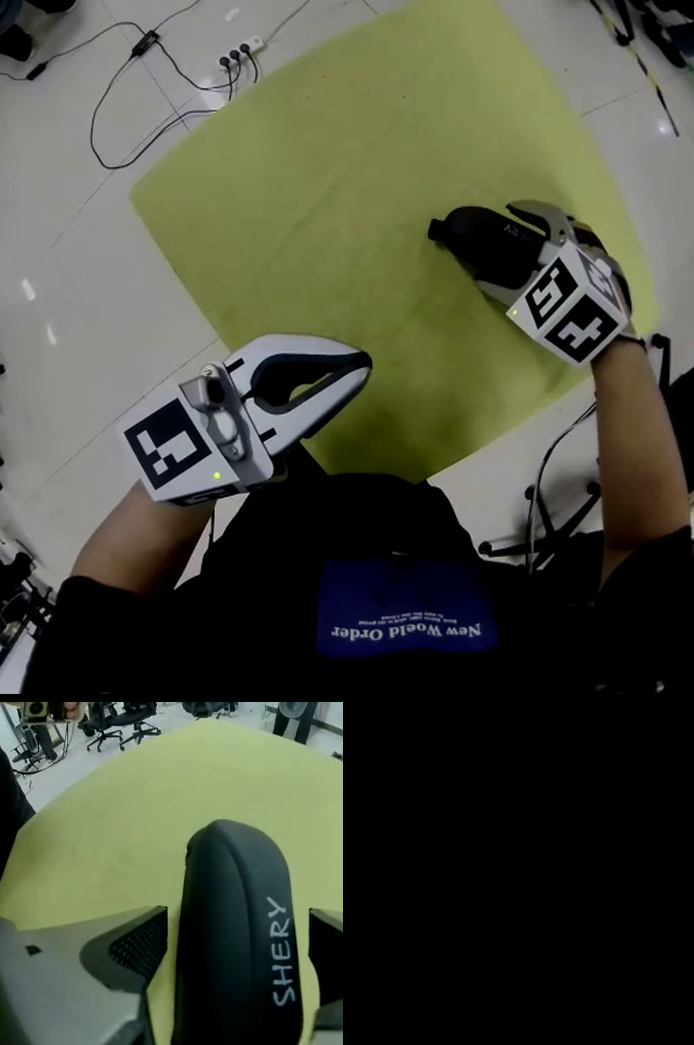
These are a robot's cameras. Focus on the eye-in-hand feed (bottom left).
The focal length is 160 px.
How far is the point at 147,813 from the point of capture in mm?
202

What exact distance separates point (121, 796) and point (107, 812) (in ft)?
0.105

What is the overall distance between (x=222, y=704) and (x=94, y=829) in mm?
2088

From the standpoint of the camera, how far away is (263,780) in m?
0.184

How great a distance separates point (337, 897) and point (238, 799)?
0.164 m

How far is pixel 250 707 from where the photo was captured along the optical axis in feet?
5.335

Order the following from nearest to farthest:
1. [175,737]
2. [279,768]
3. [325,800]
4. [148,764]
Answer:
1. [325,800]
2. [279,768]
3. [148,764]
4. [175,737]

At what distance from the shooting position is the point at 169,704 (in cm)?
239.9

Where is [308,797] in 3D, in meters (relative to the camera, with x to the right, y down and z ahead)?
(0.187, -0.100, 0.155)

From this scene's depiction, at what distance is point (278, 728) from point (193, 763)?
2.119 metres

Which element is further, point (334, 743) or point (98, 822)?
point (334, 743)

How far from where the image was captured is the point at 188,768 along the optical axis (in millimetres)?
225

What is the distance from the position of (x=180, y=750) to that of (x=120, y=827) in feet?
0.623

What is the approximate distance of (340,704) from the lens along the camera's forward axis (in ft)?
2.287

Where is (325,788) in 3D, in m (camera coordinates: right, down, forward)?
(0.234, -0.126, 0.152)

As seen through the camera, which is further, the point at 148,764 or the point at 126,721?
the point at 126,721

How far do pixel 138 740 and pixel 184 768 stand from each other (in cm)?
210.9

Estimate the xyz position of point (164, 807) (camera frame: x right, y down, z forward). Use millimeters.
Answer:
(-11, -81, 200)

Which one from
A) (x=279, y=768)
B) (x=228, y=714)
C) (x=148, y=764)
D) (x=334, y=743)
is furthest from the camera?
(x=228, y=714)

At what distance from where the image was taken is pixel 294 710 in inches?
29.80

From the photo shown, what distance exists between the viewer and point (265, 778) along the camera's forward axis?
0.607ft

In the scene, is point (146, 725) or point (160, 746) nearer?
point (160, 746)

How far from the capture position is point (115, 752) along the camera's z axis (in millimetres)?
1831
